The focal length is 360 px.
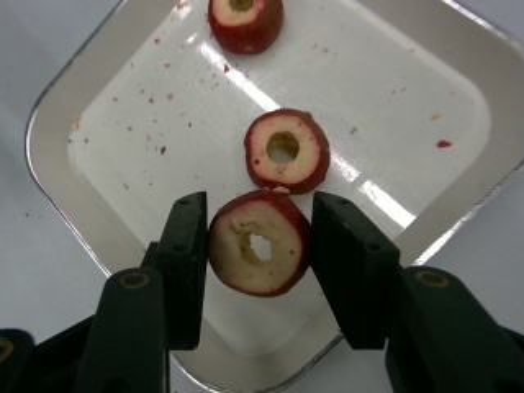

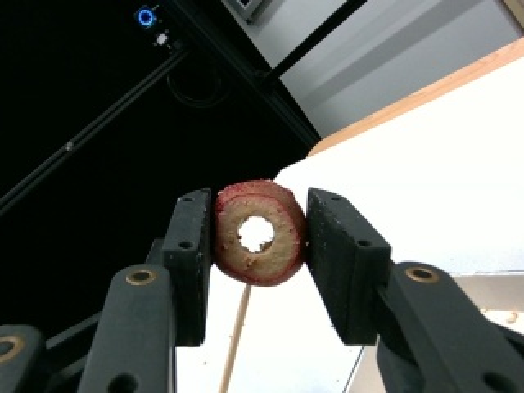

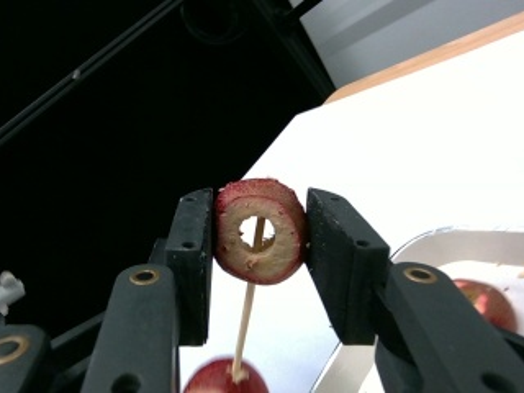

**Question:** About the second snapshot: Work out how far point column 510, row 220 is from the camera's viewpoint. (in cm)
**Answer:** 20.1 cm.

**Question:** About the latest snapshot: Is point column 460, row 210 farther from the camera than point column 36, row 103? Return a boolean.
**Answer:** False

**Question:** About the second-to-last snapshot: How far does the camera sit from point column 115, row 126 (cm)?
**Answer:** 124.0 cm.

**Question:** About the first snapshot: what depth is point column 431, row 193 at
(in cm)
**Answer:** 12.9 cm.

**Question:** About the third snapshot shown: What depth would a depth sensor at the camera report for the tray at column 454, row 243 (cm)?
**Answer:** 18.3 cm.

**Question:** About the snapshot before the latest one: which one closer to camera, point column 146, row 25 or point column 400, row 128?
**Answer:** Point column 400, row 128.

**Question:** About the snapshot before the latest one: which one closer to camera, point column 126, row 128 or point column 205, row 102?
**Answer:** Point column 126, row 128.

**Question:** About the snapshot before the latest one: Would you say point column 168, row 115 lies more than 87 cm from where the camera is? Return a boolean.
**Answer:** True

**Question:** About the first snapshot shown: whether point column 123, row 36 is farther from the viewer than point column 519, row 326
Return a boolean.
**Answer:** True

